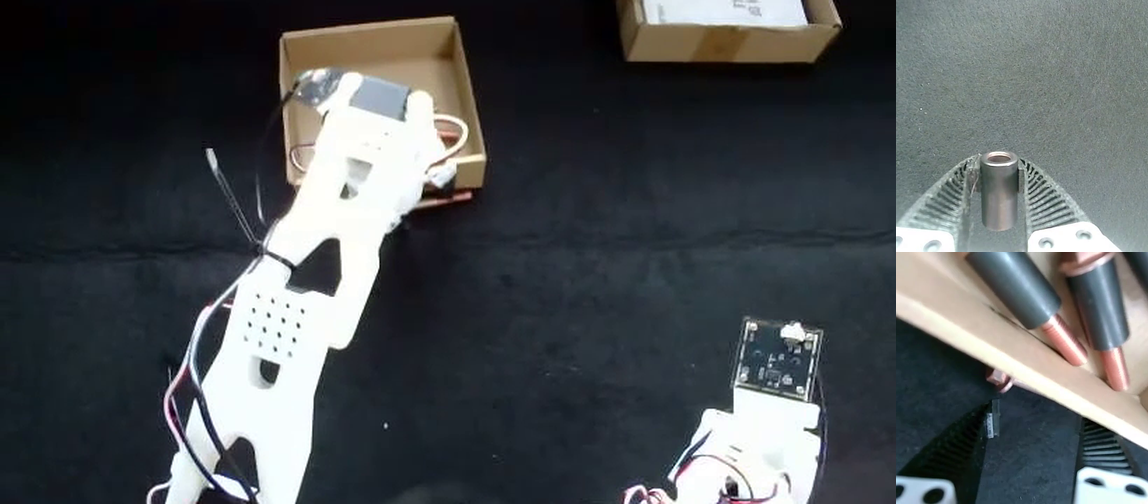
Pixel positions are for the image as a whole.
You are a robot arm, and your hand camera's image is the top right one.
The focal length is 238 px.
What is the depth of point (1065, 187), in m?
0.204
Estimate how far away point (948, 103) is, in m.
0.181
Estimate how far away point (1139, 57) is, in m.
0.279
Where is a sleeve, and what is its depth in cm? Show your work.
Position in the image: (999, 199)
Edges: (999, 151), (999, 231)
Size in the image = 231 − 151 = 80 px
True size ≈ 4.2 cm
Depth = focal length × true size ÷ size in the image = 238 × 4.2 ÷ 80 = 12.5 cm
